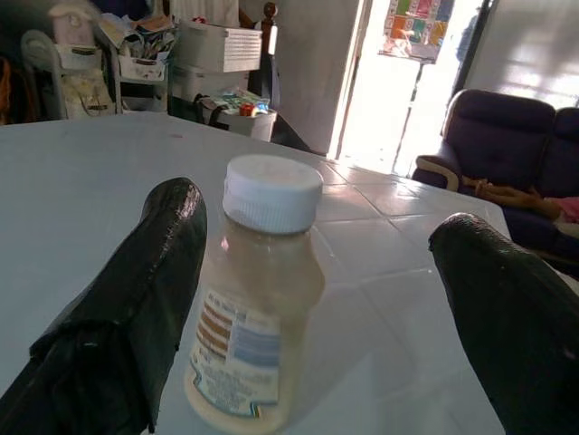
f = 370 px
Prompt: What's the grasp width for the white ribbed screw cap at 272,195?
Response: Roughly 3.7 cm

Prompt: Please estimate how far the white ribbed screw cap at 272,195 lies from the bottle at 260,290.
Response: Roughly 4.0 cm

